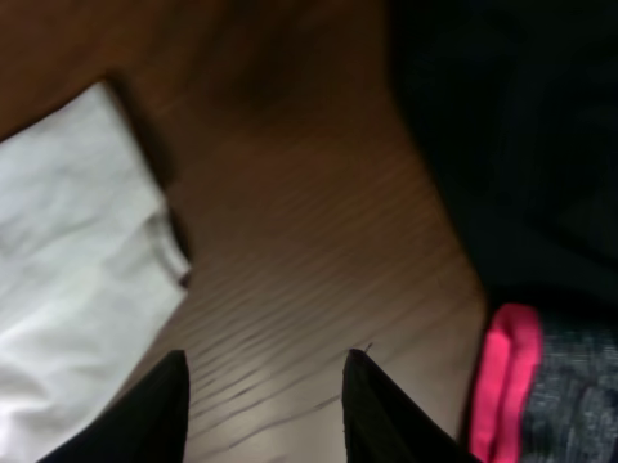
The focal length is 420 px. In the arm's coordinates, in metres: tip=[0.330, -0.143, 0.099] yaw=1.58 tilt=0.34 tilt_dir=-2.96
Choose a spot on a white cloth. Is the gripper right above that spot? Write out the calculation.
White cloth: pixel (22, 265)
Going straight down, the gripper lands at: (280, 280)
Offset right in the picture ≈ -0.132 m
Offset up in the picture ≈ 0.005 m
Picture right, in the arm's axes = (cos(yaw), sin(yaw)) = (cos(1.58), sin(1.58)) = (-0.009, 1.000)
Picture up, in the arm's axes = (-sin(yaw), cos(yaw)) = (-1.000, -0.009)
Move = offset right × picture right + offset up × picture up = -0.132 × (-0.009, 1.000) + 0.005 × (-1.000, -0.009) = (-0.004, -0.132) m
Goal = tip + move = (0.330, -0.143) + (-0.004, -0.132) = (0.326, -0.275) m
Distance to move = √((-0.004)² + (-0.132)²) = 0.132 m
Lined up (within 0.02 m)? 0.132 ≥ 0.02, so no
